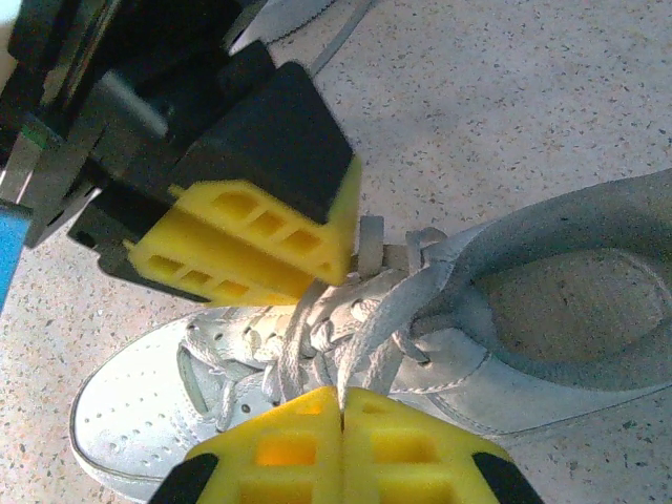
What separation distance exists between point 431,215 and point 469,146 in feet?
0.170

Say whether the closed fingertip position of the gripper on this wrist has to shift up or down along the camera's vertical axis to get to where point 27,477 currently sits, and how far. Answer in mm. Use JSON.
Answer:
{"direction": "down", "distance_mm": 90}

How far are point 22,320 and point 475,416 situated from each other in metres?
0.286

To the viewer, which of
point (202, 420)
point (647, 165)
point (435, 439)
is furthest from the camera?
point (647, 165)

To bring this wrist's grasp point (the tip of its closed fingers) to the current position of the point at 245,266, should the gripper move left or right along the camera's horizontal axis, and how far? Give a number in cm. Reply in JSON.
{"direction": "left", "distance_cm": 3.1}

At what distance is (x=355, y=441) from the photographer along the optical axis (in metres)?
0.067

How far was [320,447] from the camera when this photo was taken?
0.216 ft

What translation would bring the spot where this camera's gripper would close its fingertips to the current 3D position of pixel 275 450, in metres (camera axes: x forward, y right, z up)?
(-0.021, -0.012, 0.000)

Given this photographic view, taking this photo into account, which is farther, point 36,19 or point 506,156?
point 506,156

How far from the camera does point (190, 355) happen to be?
16.3 cm

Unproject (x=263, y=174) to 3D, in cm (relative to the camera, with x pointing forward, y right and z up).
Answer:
(9.4, -1.7, 1.9)

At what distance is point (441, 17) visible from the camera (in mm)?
288

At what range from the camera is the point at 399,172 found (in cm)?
25.3

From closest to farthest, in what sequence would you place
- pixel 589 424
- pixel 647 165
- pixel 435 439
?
1. pixel 435 439
2. pixel 589 424
3. pixel 647 165

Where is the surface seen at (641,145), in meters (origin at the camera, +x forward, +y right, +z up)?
(0.230, 0.172, 0.063)

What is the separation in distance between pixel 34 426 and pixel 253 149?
0.252 m

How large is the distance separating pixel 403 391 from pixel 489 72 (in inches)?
8.89

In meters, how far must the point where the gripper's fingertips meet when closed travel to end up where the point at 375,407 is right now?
0.015

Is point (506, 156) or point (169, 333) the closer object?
point (169, 333)

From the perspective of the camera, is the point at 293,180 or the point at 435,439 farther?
the point at 293,180

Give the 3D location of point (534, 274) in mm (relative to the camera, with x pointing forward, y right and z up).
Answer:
(190, 92, -9)

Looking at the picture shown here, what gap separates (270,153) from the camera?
9.6cm

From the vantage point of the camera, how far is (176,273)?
130 millimetres

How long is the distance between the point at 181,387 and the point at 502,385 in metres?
0.117

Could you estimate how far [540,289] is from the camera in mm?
188

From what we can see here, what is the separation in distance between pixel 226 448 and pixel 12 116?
9.4 centimetres

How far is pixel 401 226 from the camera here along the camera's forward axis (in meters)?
0.240
